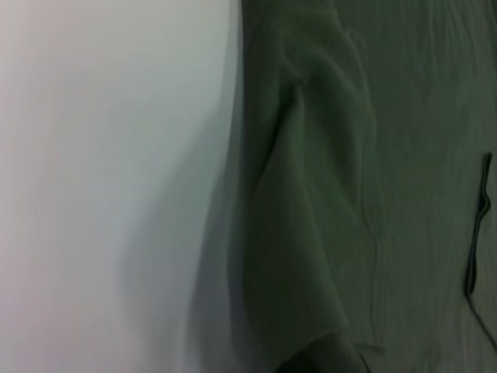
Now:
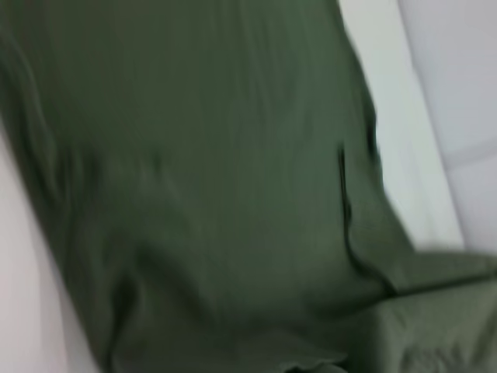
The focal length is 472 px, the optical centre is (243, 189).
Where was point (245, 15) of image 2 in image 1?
[442, 40]
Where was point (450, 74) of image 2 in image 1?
out of view
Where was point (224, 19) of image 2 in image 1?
[425, 36]
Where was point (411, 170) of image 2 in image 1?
out of view
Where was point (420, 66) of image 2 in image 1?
out of view
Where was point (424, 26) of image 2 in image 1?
out of view
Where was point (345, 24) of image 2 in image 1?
out of view
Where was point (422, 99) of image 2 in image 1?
out of view
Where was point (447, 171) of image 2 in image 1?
out of view
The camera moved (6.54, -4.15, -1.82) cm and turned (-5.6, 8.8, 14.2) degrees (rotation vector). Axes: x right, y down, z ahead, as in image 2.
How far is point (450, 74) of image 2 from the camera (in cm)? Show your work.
Same point in image 1: out of view, so can't triangulate
Depth by eye ≈ 87.5 cm
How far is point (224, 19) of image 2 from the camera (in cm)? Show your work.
Same point in image 1: (425, 36)
Lens distortion: small
Corrected for the turn = (425, 36) rotated by (5.6, -8.8, -14.2) degrees = (304, -41)
Parallax in x = 304 - 224 = 80 px
Pixels from centre = 304 - 243 = 61 px
Depth = (focal length * move right - pixels from centre * move ahead) / parallax = (472 * 6.54 - 61 * (-1.82)) / 80 = (3086.88 - (-111.02)) / 80 = 3197.9 / 80 = 40.0 cm
